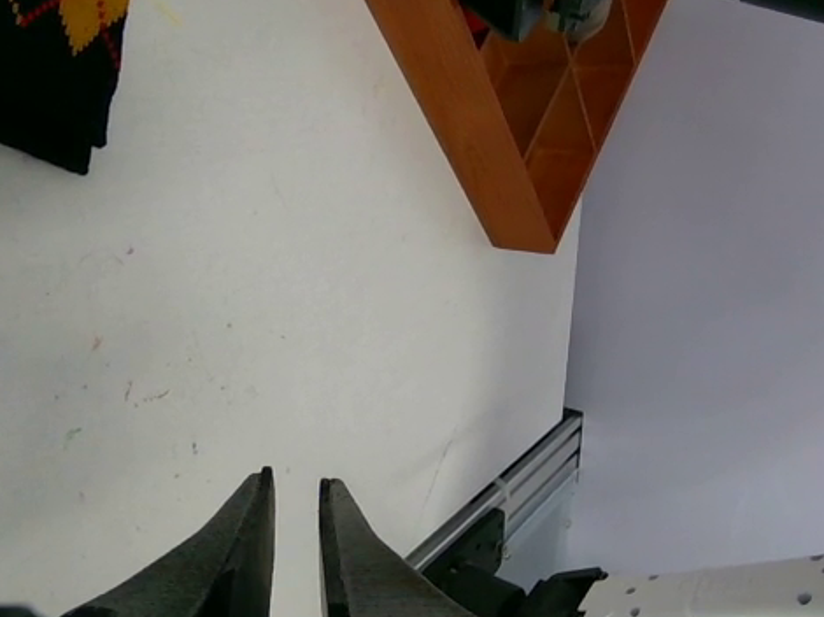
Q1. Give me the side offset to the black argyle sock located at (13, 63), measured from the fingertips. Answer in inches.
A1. 3.9 inches left

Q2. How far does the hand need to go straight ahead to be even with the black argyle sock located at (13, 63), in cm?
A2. 15.1 centimeters

